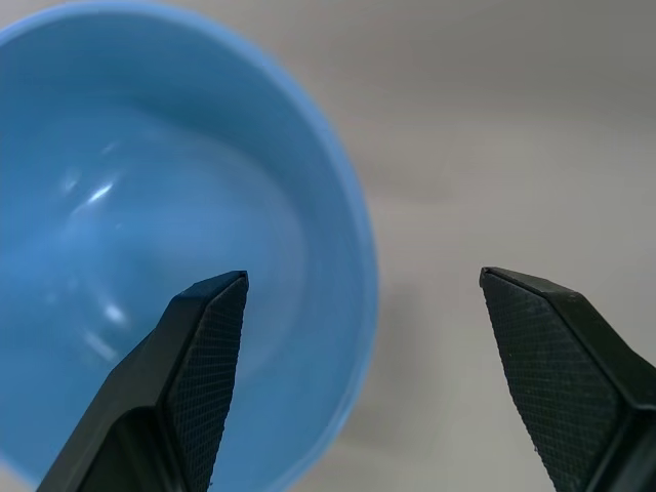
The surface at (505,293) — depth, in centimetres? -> About 9.2 cm
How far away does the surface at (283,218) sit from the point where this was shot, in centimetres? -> About 13.5 cm
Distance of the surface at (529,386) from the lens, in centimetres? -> About 8.0 cm
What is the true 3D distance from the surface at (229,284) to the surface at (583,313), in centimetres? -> About 7.1 cm
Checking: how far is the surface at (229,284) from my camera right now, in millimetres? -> About 90 mm
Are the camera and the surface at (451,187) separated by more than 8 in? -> No
